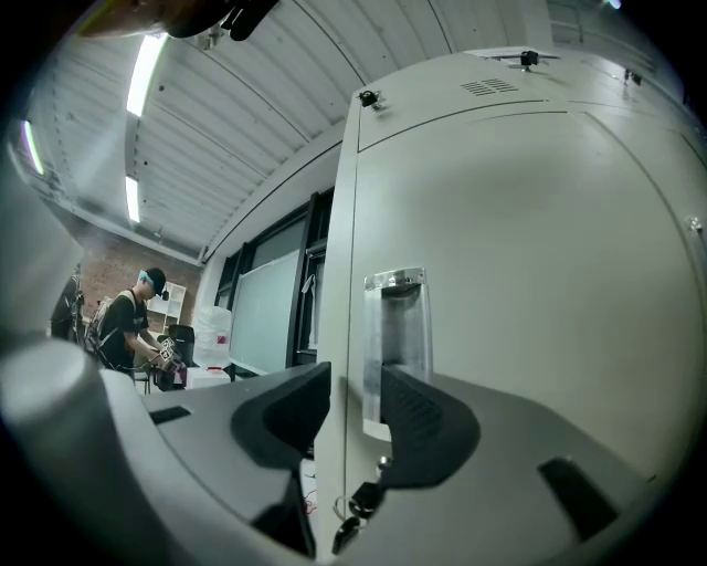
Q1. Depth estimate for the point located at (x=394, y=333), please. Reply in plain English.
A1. Estimated at 11.7 cm.

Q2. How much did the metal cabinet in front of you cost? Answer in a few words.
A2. I can't tell from the photo.

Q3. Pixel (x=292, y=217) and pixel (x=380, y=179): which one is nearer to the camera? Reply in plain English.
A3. That's pixel (x=380, y=179).

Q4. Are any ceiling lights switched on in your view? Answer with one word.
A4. Yes

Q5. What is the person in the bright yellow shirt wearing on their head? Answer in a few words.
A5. A cap, but the shirt is dark.

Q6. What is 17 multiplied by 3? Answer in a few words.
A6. It's 51.

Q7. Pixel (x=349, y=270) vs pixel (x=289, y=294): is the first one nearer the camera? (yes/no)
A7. Yes.

